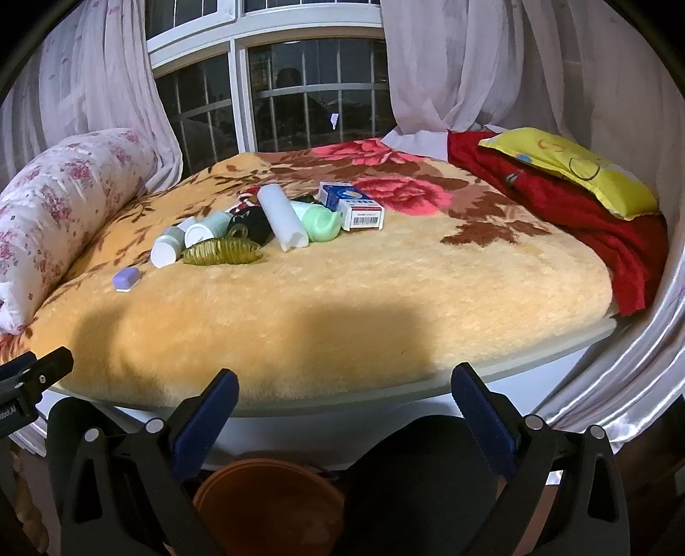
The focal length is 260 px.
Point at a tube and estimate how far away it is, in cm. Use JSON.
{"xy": [282, 215], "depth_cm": 27.1}
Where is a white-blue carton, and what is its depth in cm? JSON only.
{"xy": [352, 205], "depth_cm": 30.9}
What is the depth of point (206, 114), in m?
0.631
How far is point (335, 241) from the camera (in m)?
0.293
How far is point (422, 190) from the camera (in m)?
0.440
